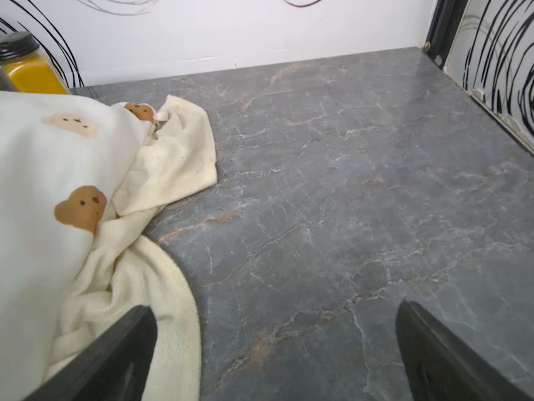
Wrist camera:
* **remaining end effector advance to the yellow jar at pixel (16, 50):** 240 millimeters
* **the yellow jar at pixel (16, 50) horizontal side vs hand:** left
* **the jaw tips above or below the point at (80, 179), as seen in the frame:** below
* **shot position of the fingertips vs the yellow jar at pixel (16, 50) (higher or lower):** lower
